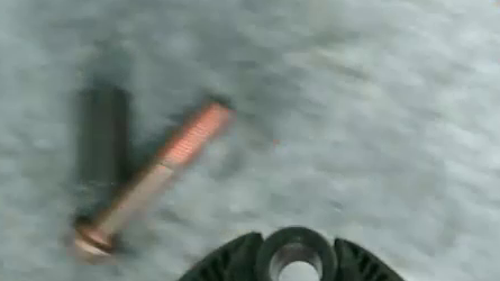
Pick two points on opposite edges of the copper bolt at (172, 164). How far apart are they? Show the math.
Real size ≈ 7.8 cm
Endpoints: (78, 252), (231, 111)
Size in the image = √((231 - 78)² + (252 - 111)²) = 208 px
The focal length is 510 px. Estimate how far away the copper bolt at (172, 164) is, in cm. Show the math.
Depth = focal length · real size / size in the image = 510 · 7.8 / 208 = 19.1 cm
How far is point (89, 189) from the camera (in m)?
0.191
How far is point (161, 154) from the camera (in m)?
0.183
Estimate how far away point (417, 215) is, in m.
0.187
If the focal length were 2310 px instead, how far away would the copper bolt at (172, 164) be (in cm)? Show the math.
Depth = focal length · real size / size in the image = 2310 · 7.8 / 208 = 86.6 cm
